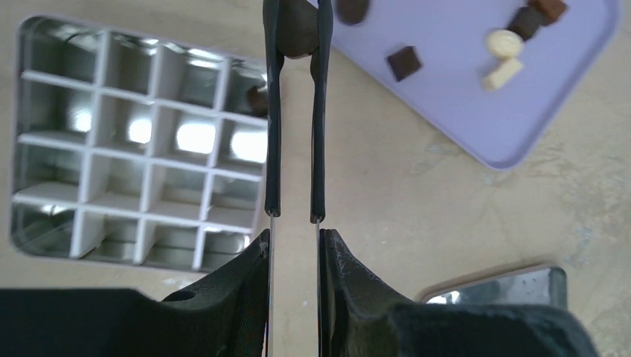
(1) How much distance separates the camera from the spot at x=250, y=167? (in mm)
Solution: Maybe 298 millimetres.
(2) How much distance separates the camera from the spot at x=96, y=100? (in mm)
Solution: Maybe 235 millimetres.
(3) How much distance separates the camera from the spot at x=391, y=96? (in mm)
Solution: Maybe 323 millimetres.
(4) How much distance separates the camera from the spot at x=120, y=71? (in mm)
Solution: Maybe 271 millimetres.
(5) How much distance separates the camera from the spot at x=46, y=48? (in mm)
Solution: Maybe 235 millimetres.
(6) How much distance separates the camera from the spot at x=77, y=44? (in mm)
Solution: Maybe 246 millimetres.
